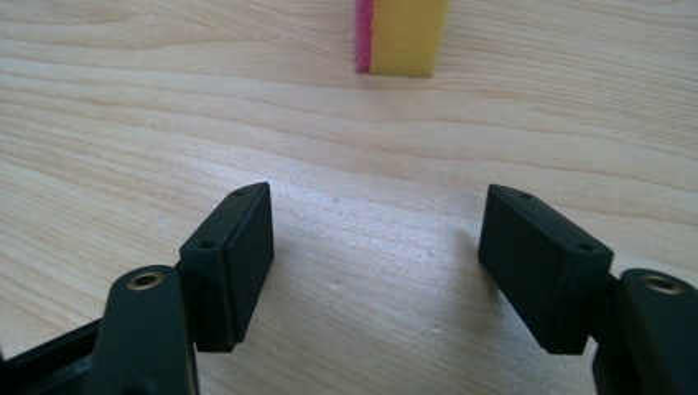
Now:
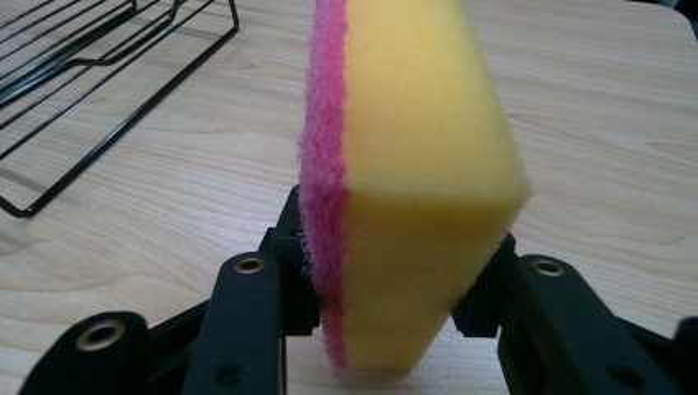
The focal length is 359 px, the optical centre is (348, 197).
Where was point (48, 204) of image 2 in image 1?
out of view
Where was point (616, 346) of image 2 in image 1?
on the gripper
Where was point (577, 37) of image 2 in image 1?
out of view
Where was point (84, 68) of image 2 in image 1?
out of view
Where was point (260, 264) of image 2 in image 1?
on the gripper
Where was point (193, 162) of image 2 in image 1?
out of view
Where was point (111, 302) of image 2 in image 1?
[123, 33]
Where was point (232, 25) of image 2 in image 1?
out of view
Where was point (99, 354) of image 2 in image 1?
on the gripper
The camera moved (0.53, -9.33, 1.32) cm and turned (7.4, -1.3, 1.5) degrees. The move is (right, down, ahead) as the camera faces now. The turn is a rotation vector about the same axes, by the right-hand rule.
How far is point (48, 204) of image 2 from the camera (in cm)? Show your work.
Match in image 1: out of view, so can't triangulate
Estimated depth ≈ 18.4 cm
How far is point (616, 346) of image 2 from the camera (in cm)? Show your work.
Match in image 1: it moves with the camera, so can't triangulate
Estimated depth ≈ 5.2 cm
